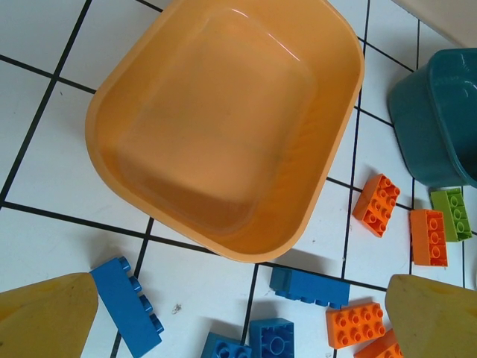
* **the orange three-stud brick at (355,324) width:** 32 millimetres
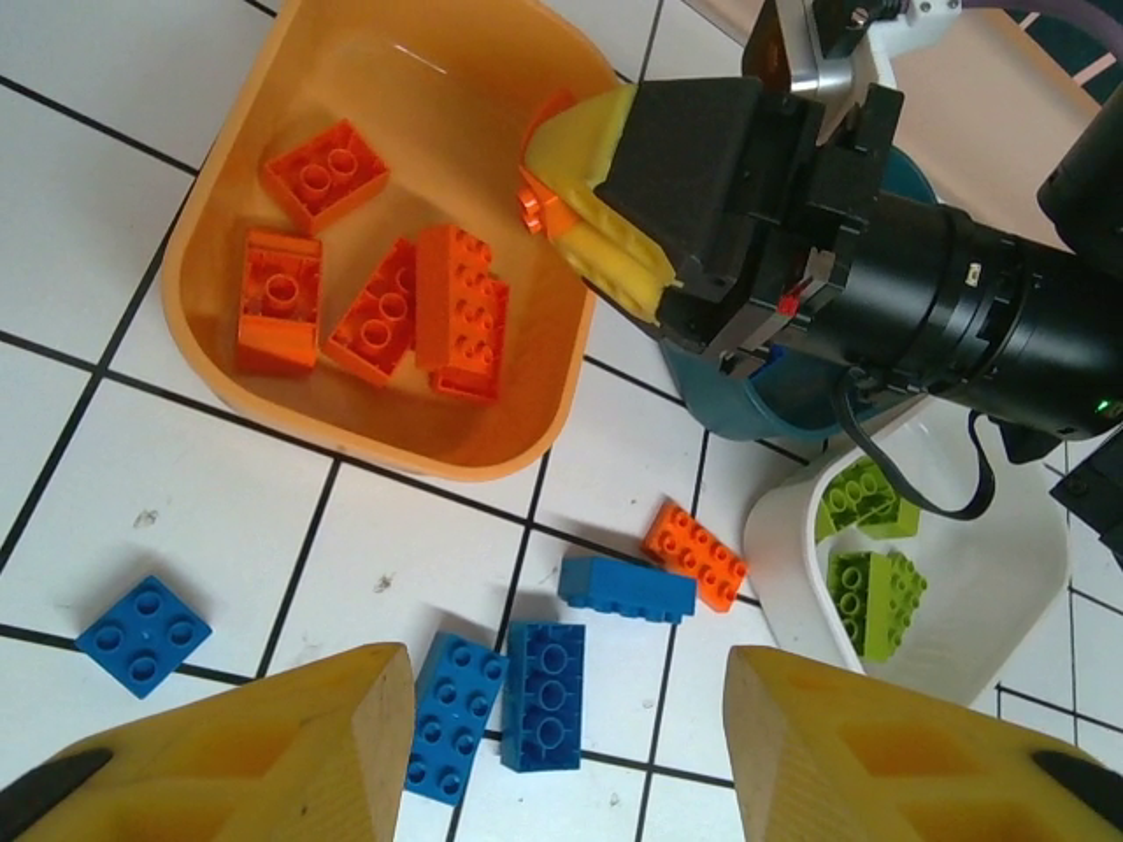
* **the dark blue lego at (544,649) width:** 35 millimetres
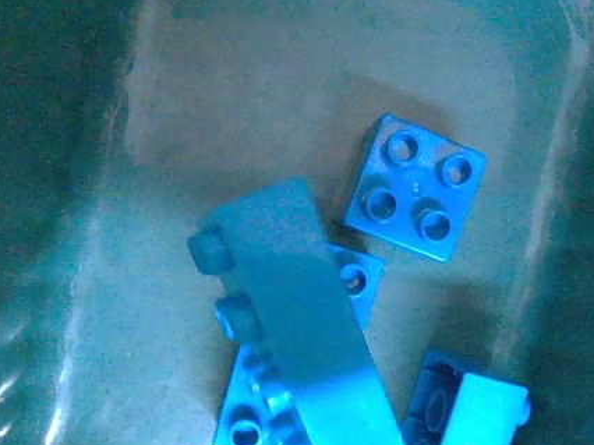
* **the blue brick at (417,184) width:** 32 millimetres
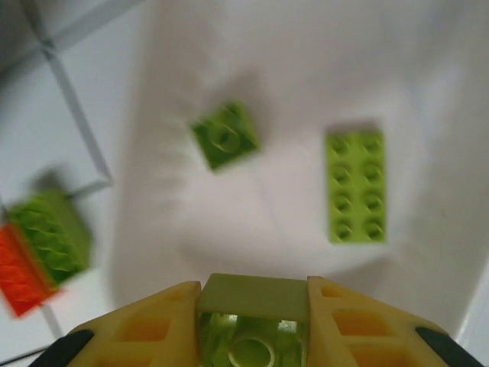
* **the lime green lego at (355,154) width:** 31 millimetres
